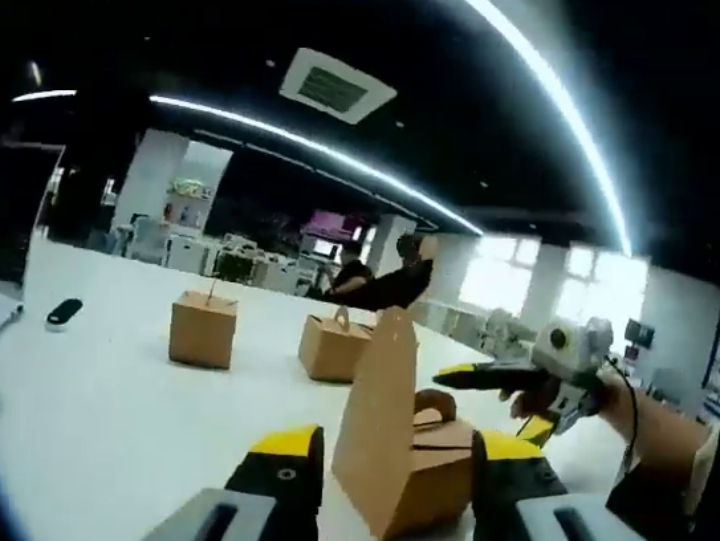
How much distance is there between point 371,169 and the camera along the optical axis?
4110 millimetres

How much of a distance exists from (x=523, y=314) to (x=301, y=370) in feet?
16.405

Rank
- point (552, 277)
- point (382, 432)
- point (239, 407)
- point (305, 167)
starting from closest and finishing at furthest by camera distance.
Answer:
point (382, 432) < point (239, 407) < point (552, 277) < point (305, 167)

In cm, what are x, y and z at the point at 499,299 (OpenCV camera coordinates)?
(266.2, 50.5, 488.7)

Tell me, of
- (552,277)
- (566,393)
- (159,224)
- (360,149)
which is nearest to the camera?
(566,393)

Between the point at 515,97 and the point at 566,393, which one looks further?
the point at 515,97

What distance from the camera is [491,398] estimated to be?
0.513 meters

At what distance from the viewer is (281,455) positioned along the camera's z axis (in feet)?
0.250

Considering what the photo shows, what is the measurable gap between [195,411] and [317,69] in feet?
8.369

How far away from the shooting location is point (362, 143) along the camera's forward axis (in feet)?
11.620

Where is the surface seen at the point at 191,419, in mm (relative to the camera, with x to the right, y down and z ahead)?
(-178, 143, 218)

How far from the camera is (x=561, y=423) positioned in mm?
176

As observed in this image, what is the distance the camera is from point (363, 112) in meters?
2.492

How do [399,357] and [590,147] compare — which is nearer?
[399,357]

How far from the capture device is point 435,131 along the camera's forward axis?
2692 mm

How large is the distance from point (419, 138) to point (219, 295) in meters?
2.913

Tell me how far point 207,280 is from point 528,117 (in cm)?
258.6

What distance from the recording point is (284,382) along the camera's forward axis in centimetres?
37.7

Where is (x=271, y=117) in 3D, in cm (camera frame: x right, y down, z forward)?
(-124.6, -210.4, 328.0)

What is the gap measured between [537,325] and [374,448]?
5032mm

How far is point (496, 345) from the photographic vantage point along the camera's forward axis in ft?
14.378

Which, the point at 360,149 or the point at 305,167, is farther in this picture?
the point at 305,167

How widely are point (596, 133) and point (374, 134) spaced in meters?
2.465
